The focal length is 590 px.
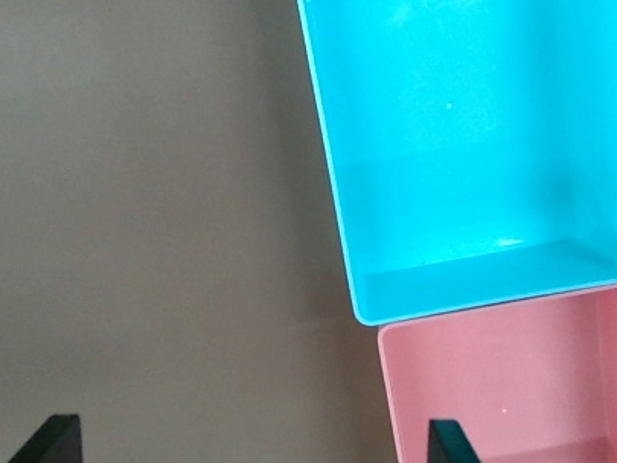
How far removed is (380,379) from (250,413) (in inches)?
5.56

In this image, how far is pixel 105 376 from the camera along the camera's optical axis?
61.7 cm

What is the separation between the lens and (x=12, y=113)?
55.3 cm

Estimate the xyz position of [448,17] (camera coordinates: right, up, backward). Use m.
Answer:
(0.127, 0.195, -0.532)

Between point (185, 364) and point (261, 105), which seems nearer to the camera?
point (261, 105)

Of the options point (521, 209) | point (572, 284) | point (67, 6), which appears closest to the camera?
point (572, 284)

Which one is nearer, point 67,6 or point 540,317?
point 67,6

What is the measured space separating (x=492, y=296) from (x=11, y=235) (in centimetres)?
46.1

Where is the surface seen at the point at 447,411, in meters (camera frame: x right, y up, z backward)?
(0.146, -0.191, -0.628)

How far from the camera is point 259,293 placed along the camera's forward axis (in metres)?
0.595

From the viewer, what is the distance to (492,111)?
553 mm

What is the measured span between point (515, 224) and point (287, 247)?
225 mm

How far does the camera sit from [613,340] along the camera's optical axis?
1.920 feet

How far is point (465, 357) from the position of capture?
613 mm

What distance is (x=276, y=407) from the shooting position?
0.626 metres

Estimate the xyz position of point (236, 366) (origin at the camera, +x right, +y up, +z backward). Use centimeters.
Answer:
(-7.4, -14.0, -61.5)

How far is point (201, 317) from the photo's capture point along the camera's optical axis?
60.2 centimetres

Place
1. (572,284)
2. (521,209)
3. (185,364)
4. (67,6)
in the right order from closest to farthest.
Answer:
1. (572,284)
2. (67,6)
3. (521,209)
4. (185,364)

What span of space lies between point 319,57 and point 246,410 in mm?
369

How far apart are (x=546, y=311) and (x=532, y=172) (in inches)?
5.67

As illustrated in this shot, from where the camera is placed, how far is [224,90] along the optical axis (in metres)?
0.548

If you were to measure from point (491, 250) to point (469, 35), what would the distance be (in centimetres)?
20.7
